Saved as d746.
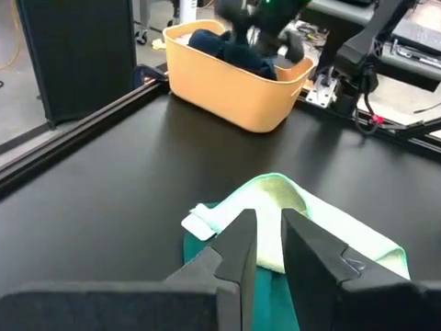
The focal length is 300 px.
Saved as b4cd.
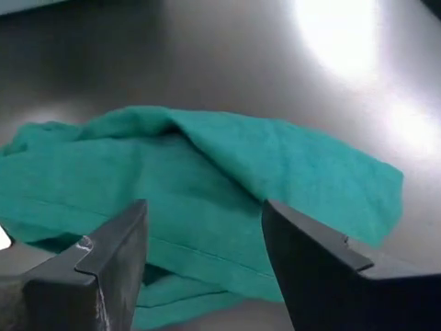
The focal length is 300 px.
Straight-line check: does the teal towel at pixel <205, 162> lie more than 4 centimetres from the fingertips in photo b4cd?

Yes.

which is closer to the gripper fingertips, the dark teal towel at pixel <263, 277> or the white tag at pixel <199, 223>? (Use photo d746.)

The dark teal towel.

